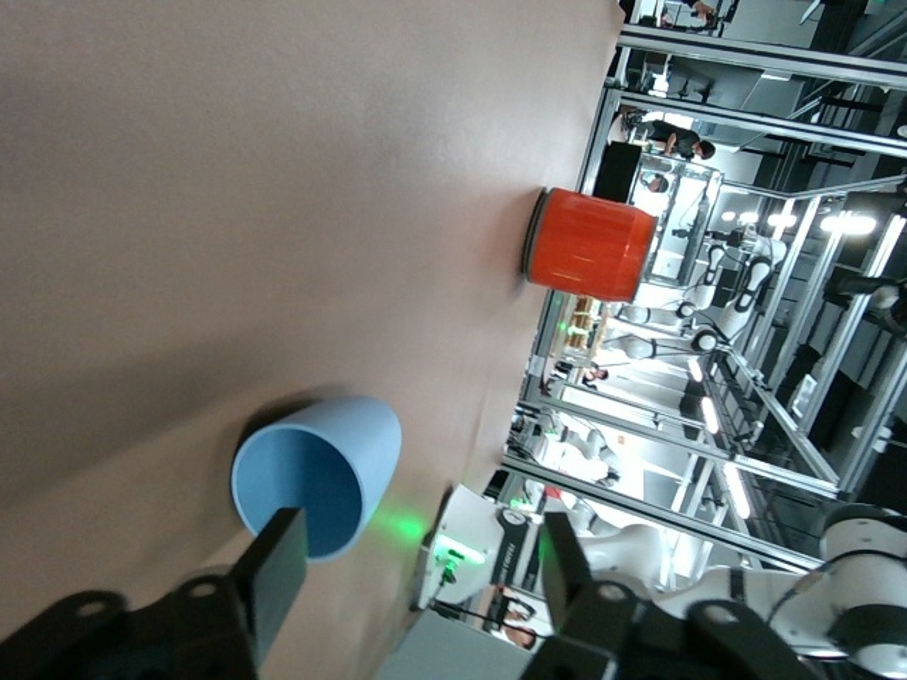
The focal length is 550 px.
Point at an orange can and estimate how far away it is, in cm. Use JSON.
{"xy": [587, 244], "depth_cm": 96.0}
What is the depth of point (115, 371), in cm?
20.1
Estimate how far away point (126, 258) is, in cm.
19.2
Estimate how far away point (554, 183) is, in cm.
109.8
